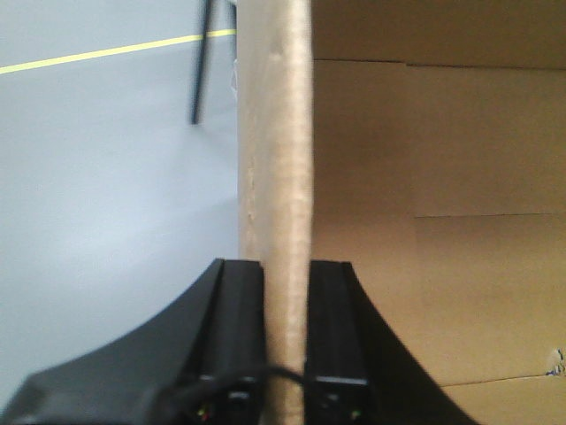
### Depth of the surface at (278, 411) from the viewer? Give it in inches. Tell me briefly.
Along the camera's viewing axis, the surface at (278, 411) is 3.5 in out.

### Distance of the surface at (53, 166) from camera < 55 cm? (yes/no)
No

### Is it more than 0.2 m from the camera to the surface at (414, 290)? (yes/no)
Yes

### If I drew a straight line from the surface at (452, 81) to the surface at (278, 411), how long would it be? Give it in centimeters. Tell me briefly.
Taking depth into account, the surface at (452, 81) and the surface at (278, 411) are 34.4 cm apart.

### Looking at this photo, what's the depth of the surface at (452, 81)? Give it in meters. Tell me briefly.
The surface at (452, 81) sits 0.367 m from the camera.

